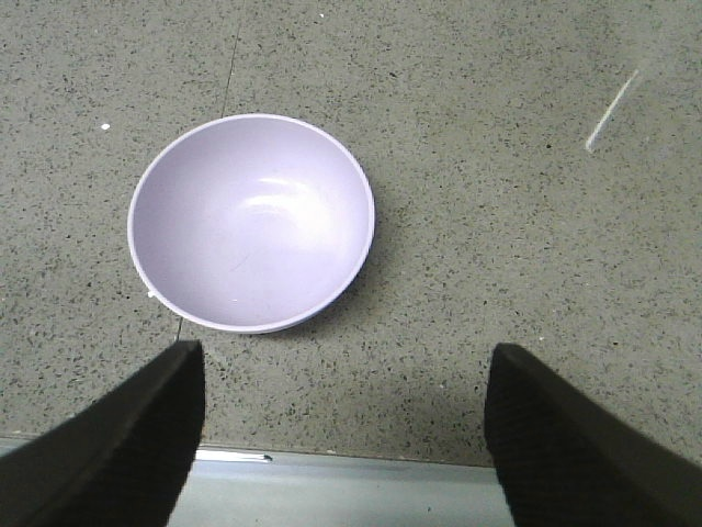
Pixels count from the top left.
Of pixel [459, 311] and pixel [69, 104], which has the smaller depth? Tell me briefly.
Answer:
For pixel [459, 311] versus pixel [69, 104], closer to the camera is pixel [459, 311].
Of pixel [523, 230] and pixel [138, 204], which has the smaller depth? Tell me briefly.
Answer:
For pixel [523, 230] versus pixel [138, 204], closer to the camera is pixel [138, 204].
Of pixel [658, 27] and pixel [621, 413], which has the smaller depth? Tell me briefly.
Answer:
For pixel [658, 27] versus pixel [621, 413], closer to the camera is pixel [621, 413].
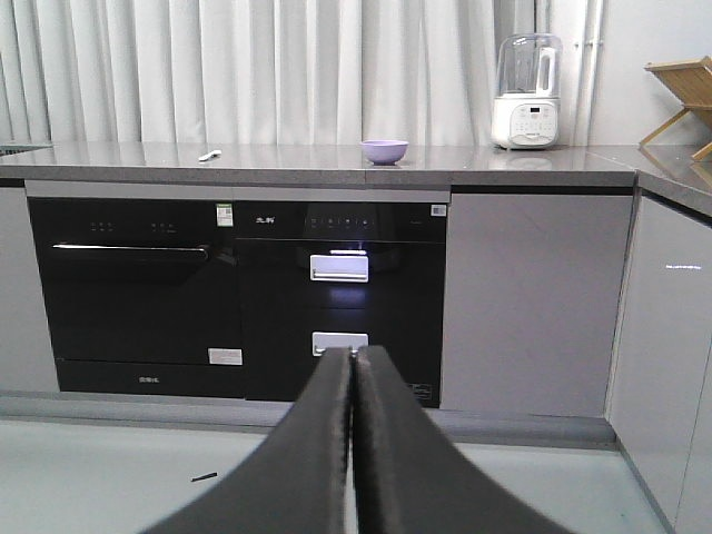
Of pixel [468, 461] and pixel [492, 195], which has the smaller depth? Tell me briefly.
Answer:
For pixel [468, 461] versus pixel [492, 195], closer to the camera is pixel [468, 461].
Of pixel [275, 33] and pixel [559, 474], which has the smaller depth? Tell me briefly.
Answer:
For pixel [275, 33] versus pixel [559, 474], closer to the camera is pixel [559, 474].
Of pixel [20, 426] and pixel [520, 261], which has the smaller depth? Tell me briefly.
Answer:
For pixel [20, 426] versus pixel [520, 261], closer to the camera is pixel [520, 261].
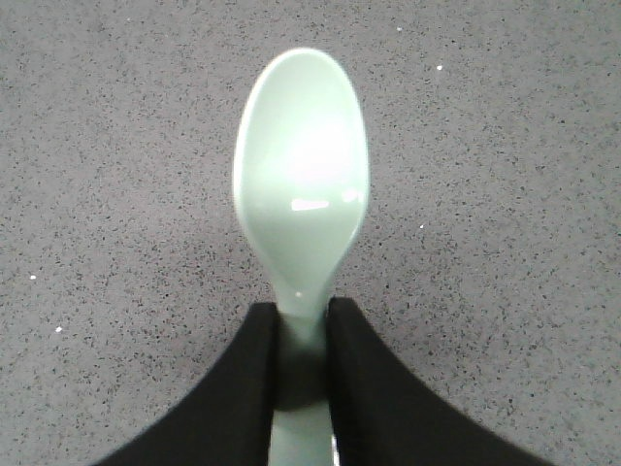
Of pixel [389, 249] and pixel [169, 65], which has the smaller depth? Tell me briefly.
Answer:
For pixel [389, 249] versus pixel [169, 65], closer to the camera is pixel [389, 249].
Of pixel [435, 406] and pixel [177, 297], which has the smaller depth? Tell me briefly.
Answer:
For pixel [435, 406] versus pixel [177, 297], closer to the camera is pixel [435, 406].
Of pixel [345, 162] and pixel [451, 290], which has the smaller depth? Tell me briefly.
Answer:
For pixel [345, 162] versus pixel [451, 290], closer to the camera is pixel [345, 162].
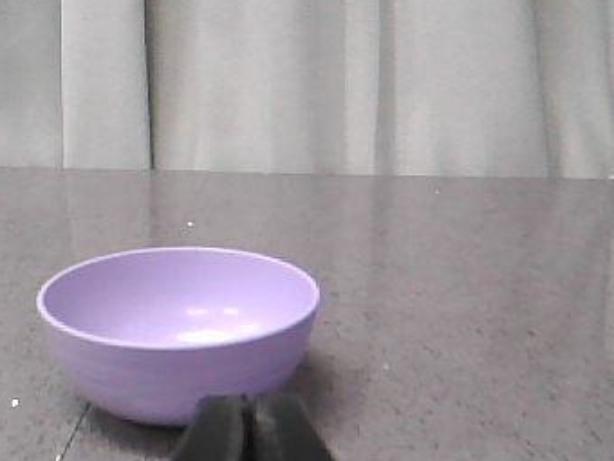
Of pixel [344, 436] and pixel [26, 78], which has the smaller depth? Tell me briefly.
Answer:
For pixel [344, 436] versus pixel [26, 78], closer to the camera is pixel [344, 436].
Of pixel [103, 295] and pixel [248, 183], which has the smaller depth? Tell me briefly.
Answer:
For pixel [103, 295] versus pixel [248, 183], closer to the camera is pixel [103, 295].
